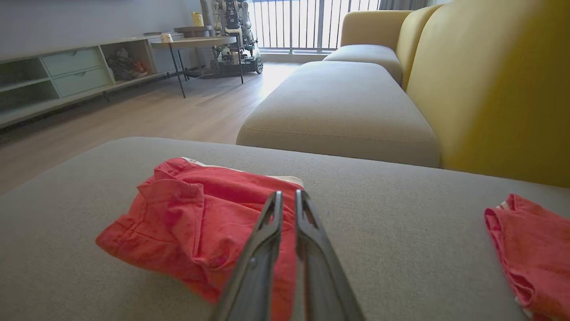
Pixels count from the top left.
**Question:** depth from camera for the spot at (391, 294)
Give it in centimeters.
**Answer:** 19.4 cm from the camera.

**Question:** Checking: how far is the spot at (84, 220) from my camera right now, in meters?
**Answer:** It's 0.283 m away.

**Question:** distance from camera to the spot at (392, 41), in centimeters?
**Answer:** I'd estimate 227.3 cm.

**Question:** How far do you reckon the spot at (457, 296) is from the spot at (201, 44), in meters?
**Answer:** Straight line: 2.466 m.

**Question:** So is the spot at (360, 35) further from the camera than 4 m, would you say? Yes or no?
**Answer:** no

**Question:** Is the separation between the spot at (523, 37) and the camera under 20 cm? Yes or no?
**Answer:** no

